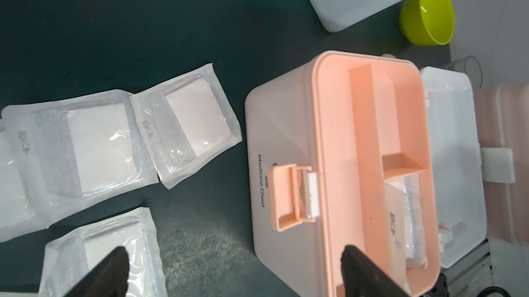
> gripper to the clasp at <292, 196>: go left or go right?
right
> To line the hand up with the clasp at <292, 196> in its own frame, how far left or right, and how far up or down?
right: 4.6 cm, down: 4.3 cm
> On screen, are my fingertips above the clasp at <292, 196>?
no
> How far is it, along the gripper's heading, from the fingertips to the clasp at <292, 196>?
about 8.6 cm
